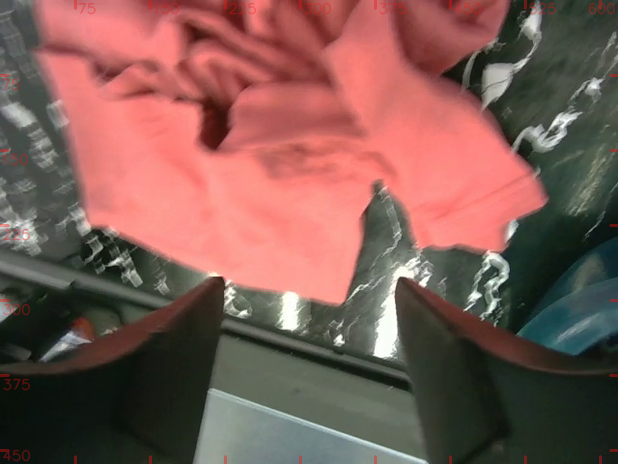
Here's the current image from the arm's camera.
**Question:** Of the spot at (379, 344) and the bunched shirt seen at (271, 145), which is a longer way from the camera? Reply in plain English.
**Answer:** The farther one is the spot at (379, 344).

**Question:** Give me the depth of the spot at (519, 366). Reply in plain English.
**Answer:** Estimated at 6.3 centimetres.

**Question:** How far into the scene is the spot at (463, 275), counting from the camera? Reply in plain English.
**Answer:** 27.8 centimetres from the camera.

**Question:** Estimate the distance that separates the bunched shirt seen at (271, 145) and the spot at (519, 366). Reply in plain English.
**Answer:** Roughly 15.8 centimetres in a straight line.

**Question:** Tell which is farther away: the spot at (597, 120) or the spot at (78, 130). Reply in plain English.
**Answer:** The farther one is the spot at (78, 130).

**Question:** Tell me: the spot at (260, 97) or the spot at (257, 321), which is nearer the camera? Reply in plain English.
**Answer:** The spot at (260, 97) is the nearer one.

